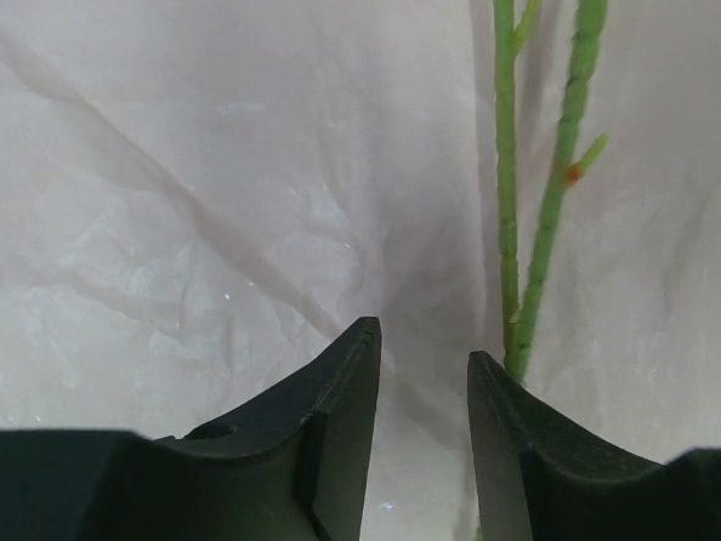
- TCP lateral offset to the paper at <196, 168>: Left 6.5 centimeters
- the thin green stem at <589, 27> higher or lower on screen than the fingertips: Higher
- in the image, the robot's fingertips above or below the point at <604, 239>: Below
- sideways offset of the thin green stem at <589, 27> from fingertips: Right 4.6 centimeters
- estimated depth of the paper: 15.1 centimeters
